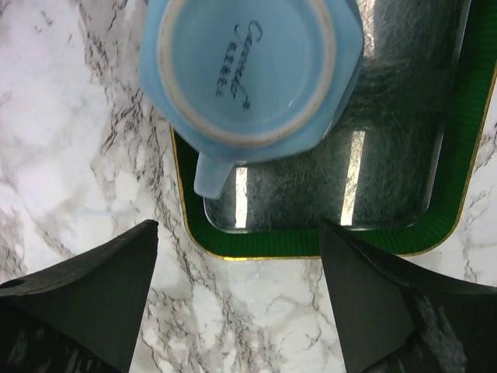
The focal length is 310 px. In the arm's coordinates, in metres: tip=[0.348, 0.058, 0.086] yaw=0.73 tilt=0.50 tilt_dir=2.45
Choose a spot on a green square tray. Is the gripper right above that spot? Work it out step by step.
Green square tray: pixel (475, 79)
Spot straight below the gripper: (249, 179)
Offset right in the picture ~ 0.132 m
Offset up in the picture ~ 0.066 m
Picture right, in the arm's axes = (cos(yaw), sin(yaw)) = (cos(0.73), sin(0.73)) = (0.745, 0.667)
Picture up, in the arm's axes = (-sin(yaw), cos(yaw)) = (-0.667, 0.745)
Move = offset right * picture right + offset up * picture up = 0.132 * (0.745, 0.667) + 0.066 * (-0.667, 0.745) = (0.054, 0.137) m
Goal = tip + move = (0.348, 0.058) + (0.054, 0.137) = (0.402, 0.195) m
Length of the move = sqrt(0.054**2 + 0.137**2) = 0.147 m
Lined up (within 0.02 m)? 0.147 >= 0.02, so no
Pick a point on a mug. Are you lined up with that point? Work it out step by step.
Mug: pixel (252, 79)
Spot straight below the gripper: (249, 179)
Offset right in the picture ~ 0.010 m
Offset up in the picture ~ 0.070 m
Picture right, in the arm's axes = (cos(yaw), sin(yaw)) = (cos(0.73), sin(0.73)) = (0.745, 0.667)
Picture up, in the arm's axes = (-sin(yaw), cos(yaw)) = (-0.667, 0.745)
Move = offset right * picture right + offset up * picture up = 0.010 * (0.745, 0.667) + 0.070 * (-0.667, 0.745) = (-0.039, 0.059) m
Goal = tip + move = (0.348, 0.058) + (-0.039, 0.059) = (0.309, 0.117) m
Length of the move = sqrt((-0.039)**2 + 0.059**2) = 0.071 m
Lined up (within 0.02 m)? 0.071 >= 0.02, so no
